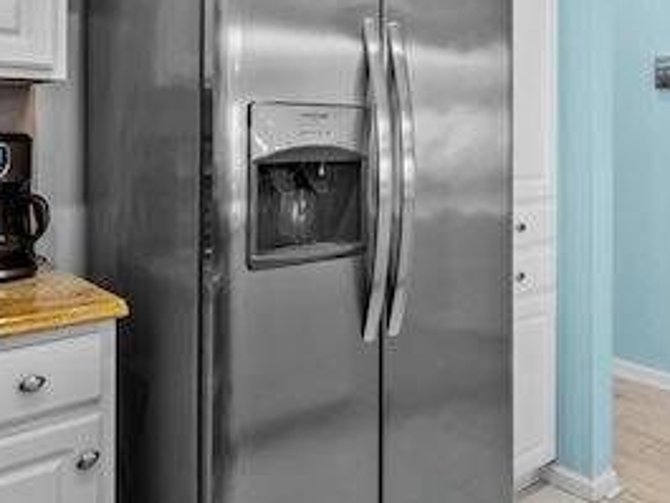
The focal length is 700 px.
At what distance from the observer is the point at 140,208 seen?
174 cm

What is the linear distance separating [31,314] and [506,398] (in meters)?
1.21

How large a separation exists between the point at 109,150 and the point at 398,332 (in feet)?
2.89

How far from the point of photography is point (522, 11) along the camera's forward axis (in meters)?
2.28

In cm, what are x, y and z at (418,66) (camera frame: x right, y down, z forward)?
(21, -46, 167)

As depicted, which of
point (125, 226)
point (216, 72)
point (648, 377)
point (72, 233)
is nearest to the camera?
point (216, 72)

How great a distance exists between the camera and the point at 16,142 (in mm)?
1831

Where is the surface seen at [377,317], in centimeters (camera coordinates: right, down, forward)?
(11, 15, 166)

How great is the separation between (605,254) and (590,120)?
0.50 m

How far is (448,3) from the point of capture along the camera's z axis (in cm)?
170

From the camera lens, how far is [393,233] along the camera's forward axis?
164 cm

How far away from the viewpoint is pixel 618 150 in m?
3.50

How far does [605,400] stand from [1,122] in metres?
2.16

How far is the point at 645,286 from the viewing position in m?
3.45

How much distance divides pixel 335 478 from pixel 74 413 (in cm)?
56

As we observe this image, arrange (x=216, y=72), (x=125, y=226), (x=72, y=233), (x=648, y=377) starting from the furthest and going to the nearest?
(x=648, y=377) > (x=72, y=233) > (x=125, y=226) > (x=216, y=72)

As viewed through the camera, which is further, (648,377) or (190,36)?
(648,377)

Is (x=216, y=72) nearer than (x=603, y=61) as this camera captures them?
Yes

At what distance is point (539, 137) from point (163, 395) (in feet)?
4.91

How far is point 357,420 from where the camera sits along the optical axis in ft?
5.51

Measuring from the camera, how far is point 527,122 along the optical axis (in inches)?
92.2

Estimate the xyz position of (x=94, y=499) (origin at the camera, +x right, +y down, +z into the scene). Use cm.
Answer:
(-47, 49, 162)

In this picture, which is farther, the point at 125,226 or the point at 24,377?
the point at 125,226
